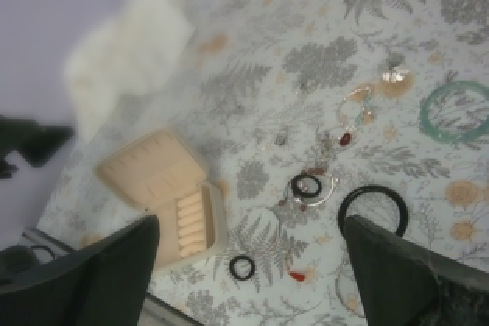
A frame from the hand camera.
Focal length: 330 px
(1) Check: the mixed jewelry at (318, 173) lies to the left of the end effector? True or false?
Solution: false
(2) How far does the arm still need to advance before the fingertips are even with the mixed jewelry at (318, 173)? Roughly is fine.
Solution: I'd say 19 centimeters.
